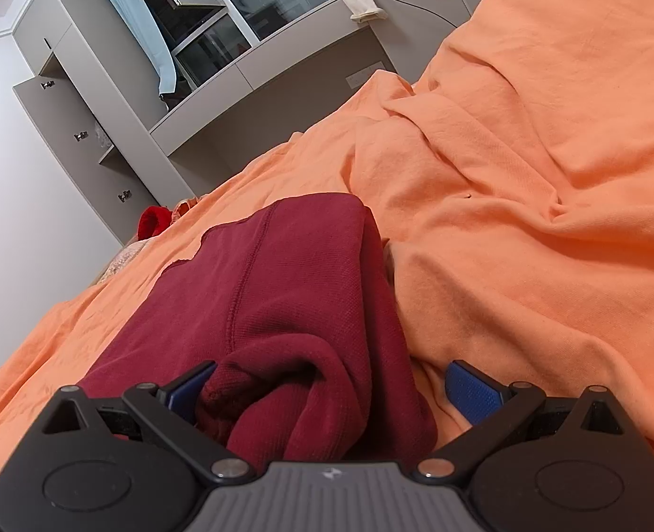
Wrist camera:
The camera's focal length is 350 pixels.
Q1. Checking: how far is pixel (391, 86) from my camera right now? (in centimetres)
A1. Close to 40.7 centimetres.

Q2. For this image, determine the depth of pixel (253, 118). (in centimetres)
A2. Roughly 222.3 centimetres.

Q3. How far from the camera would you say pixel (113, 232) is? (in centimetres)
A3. About 199.9 centimetres.

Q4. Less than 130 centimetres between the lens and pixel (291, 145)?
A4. Yes

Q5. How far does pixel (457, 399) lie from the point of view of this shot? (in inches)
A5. Looks like 5.0 inches.

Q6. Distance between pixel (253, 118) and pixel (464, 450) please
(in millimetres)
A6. Looks like 2462 millimetres.

